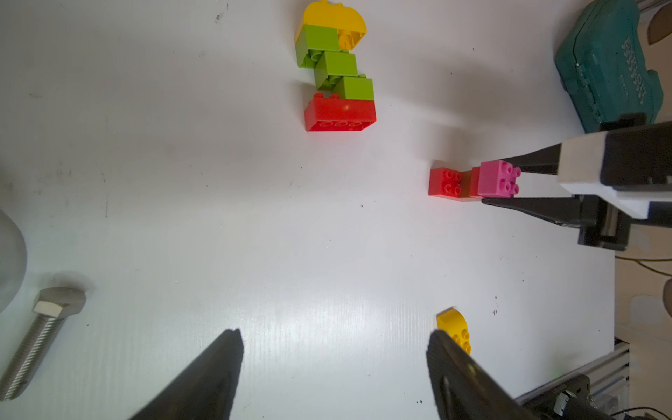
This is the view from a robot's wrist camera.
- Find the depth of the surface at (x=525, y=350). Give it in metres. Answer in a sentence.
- Looking through the camera, the surface at (x=525, y=350) is about 0.381 m away.
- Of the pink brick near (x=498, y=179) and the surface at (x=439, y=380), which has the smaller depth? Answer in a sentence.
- When the pink brick near (x=498, y=179) and the surface at (x=439, y=380) are compared by distance to the camera, the closer is the surface at (x=439, y=380).
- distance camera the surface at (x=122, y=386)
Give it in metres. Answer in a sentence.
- The distance between the lens and the surface at (x=122, y=386) is 0.177 m.
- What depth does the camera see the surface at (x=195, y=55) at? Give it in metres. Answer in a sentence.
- Relative to the camera, the surface at (x=195, y=55) sits at a depth of 0.197 m.
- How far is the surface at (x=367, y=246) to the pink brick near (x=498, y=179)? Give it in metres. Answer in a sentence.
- The 3D distance between the surface at (x=367, y=246) and the pink brick near (x=498, y=179) comes to 0.154 m.
